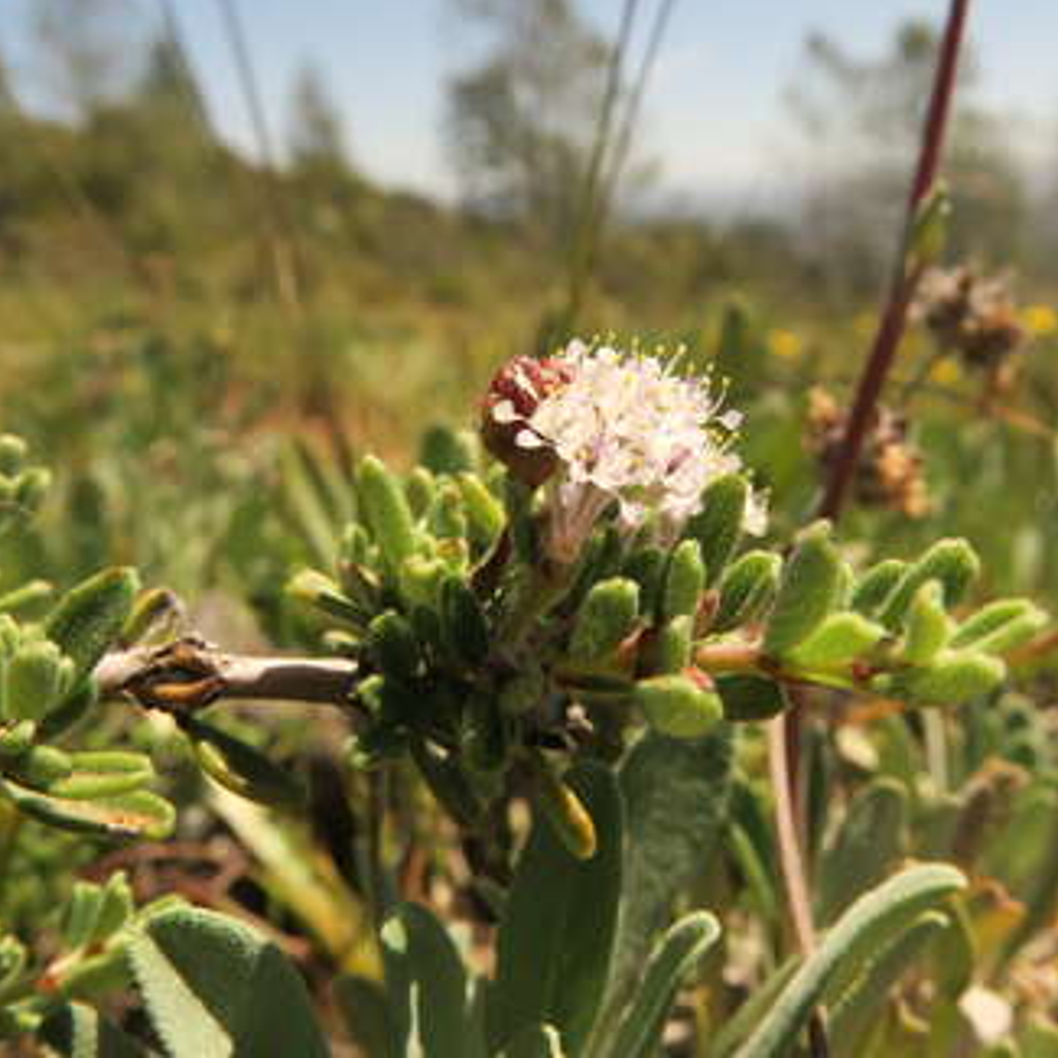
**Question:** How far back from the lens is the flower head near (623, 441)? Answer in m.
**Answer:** about 0.148 m

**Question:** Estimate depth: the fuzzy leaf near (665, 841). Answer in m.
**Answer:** about 0.194 m

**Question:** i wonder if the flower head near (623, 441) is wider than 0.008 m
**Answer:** yes

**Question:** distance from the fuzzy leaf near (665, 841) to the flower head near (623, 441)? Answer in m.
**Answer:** about 0.061 m

